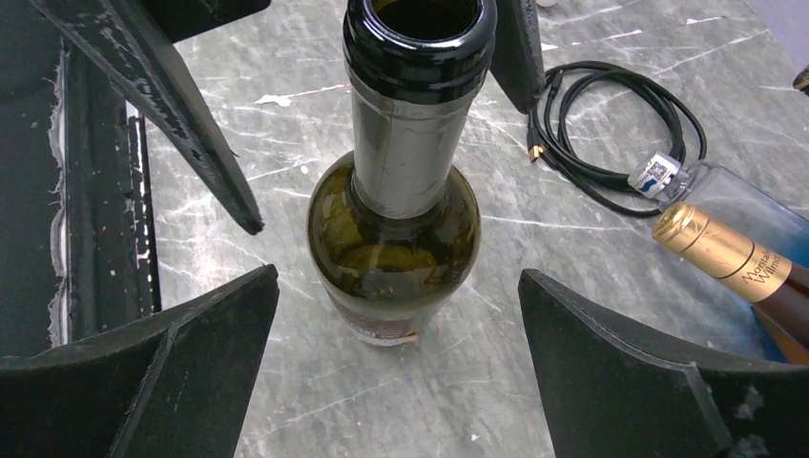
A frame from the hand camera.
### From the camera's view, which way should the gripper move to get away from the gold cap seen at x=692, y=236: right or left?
Left

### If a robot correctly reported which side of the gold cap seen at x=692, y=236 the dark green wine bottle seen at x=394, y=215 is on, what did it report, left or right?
Left

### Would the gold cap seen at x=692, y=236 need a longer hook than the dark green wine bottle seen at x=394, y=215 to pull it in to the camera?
Yes

